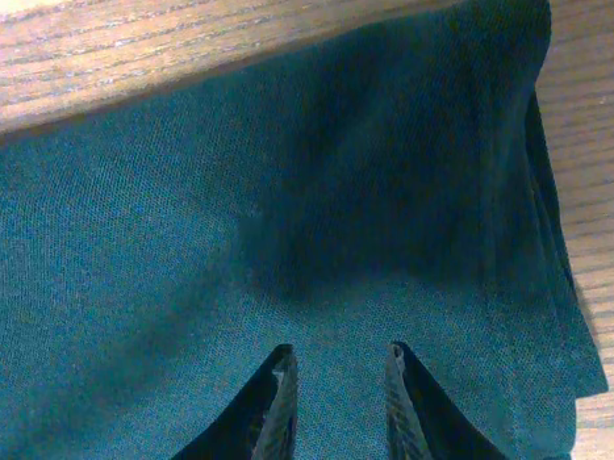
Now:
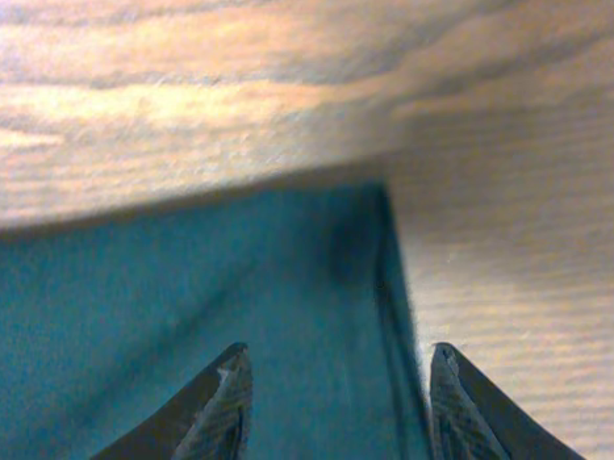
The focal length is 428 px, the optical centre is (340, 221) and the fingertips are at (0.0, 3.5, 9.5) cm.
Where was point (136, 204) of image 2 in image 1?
[179, 76]
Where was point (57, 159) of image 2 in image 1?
[63, 28]
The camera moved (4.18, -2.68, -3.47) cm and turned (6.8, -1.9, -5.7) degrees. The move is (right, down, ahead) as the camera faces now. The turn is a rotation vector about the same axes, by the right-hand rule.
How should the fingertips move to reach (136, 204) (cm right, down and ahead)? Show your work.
Same point in image 1: (179, 76)
Lens distortion: small
Without the rotation = (179, 76) rotated by (-6.8, 1.9, 5.7) degrees = (212, 118)
Disparity in y = 118 − 204 = -86 px
Pixels from centre = 118 − 221 = -103 px
Depth = (focal length × move down − pixels from centre × move ahead) / disparity = (428 × (-2.68) − (-103) × (-3.47)) / (-86) = (-1147.04 − 357.41) / (-86) = -1504.45 / (-86) = 17.5 cm
Right of the camera = (x − centre x) × depth / focal length = (136 − 340) × 17.5 / 428 = -8.3 cm
Down from the camera = (y − centre y) × depth / focal length = (204 − 221) × 17.5 / 428 = -0.7 cm
From the fingertips = (right, down, depth) − fingertips = (-8.3, -0.7, 17.5) − (0.0, 3.5, 9.5) = (-8.3, -4.2, 8.0) cm
Would closing now pinch that exact spot? no
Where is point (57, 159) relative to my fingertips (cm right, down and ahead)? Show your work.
Same point in image 1: (63, 28)
Lens distortion: small
Without the rotation = (63, 28) rotated by (-6.8, 1.9, 5.7) degrees = (112, 66)
Disparity in y = 66 − 159 = -93 px
Pixels from centre = 66 − 221 = -155 px
Depth = (focal length × move down − pixels from centre × move ahead) / disparity = (428 × (-2.68) − (-155) × (-3.47)) / (-93) = (-1147.04 − 537.85) / (-93) = -1684.89 / (-93) = 18.1 cm
Right of the camera ≈ -12.1 cm
Down from the camera ≈ -2.7 cm
From the fingertips = (right, down, depth) − fingertips = (-12.1, -2.7, 18.1) − (0.0, 3.5, 9.5) = (-12.1, -6.2, 8.6) cm
Would closing now pinch that exact spot? no
